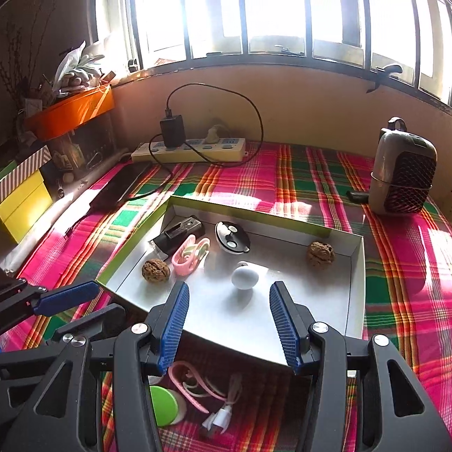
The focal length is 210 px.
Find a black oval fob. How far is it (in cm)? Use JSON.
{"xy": [232, 237], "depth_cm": 23.4}
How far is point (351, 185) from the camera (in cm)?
33.6
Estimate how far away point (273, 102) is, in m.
0.415
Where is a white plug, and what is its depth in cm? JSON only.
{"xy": [220, 416], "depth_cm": 11.2}
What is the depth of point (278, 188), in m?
0.333
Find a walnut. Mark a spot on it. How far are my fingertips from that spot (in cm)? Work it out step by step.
Where the fingertips would meet: at (229, 292), depth ~ 12.9 cm
Walnut: at (155, 270), depth ~ 20.2 cm
Forward = object depth - fingertip depth = 20.2 - 12.9 = 7.3 cm
Right of the fingertips ~ -7.2 cm
Down from the fingertips ~ 0.1 cm
Straight-line distance = sqrt(forward**2 + right**2 + down**2) = sqrt(7.3**2 + (-7.2)**2 + 0.1**2) = 10.3 cm
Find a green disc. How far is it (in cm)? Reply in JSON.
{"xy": [162, 405], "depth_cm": 10.9}
